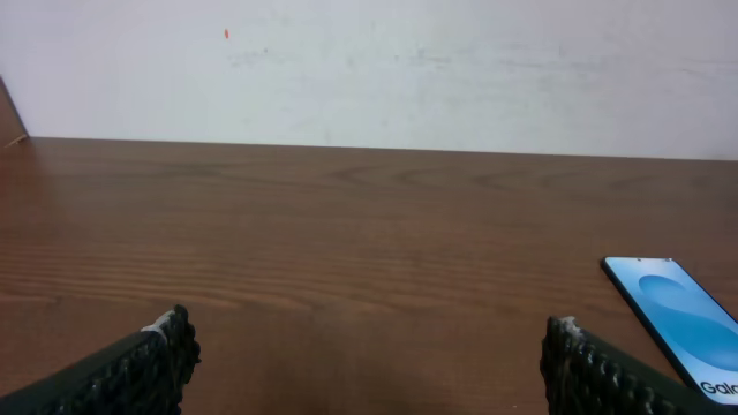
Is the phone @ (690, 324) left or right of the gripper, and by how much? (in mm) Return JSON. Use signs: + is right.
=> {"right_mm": 263}
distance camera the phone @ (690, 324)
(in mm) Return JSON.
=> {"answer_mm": 306}
